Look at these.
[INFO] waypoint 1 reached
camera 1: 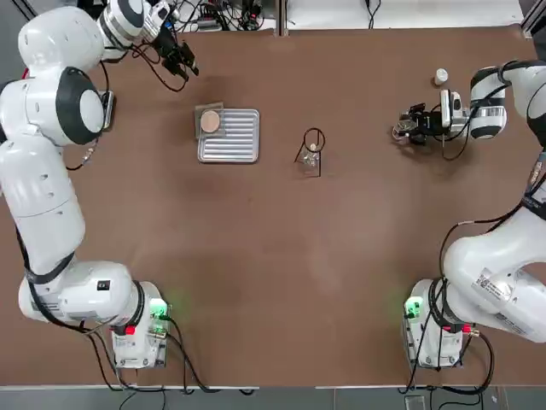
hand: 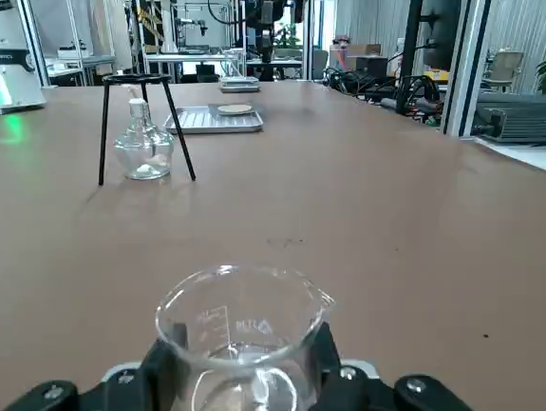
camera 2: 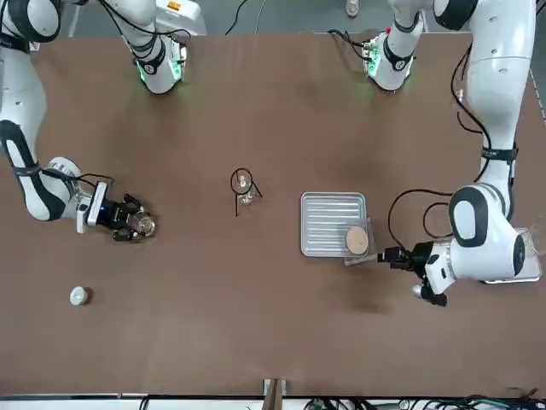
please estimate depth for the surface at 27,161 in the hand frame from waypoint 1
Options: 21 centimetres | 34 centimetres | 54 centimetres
54 centimetres
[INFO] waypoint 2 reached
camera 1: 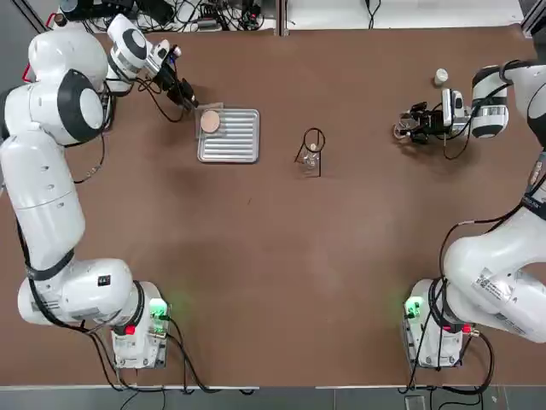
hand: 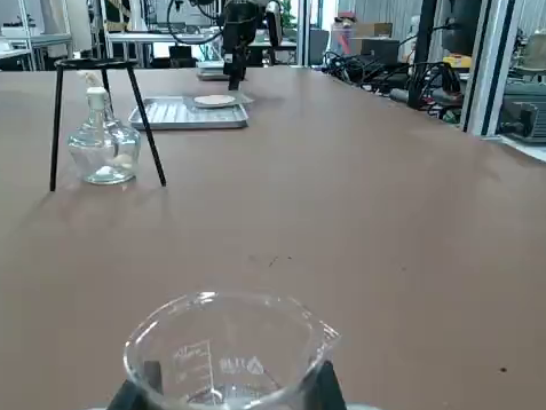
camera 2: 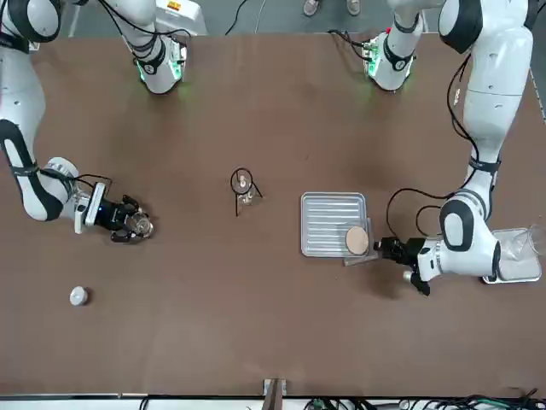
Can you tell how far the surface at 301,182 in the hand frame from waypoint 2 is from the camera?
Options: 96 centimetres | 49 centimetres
49 centimetres
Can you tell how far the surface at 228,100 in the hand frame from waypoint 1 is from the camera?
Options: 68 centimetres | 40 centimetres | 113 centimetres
113 centimetres
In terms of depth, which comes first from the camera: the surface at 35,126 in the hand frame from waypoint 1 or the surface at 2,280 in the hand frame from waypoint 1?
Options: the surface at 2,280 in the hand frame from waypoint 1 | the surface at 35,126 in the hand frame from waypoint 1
the surface at 2,280 in the hand frame from waypoint 1
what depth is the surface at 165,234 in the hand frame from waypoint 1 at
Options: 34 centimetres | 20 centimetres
34 centimetres
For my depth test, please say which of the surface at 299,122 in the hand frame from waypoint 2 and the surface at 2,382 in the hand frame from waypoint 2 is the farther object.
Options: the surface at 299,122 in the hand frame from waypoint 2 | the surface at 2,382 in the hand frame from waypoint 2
the surface at 299,122 in the hand frame from waypoint 2
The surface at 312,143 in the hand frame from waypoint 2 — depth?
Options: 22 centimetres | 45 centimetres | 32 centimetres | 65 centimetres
65 centimetres
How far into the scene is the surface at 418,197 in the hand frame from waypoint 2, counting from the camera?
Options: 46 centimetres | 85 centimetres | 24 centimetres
46 centimetres
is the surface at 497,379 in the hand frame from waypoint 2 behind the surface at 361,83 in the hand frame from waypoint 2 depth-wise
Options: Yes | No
No
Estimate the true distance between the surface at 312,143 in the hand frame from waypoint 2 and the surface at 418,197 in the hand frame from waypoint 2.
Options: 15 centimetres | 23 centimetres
23 centimetres
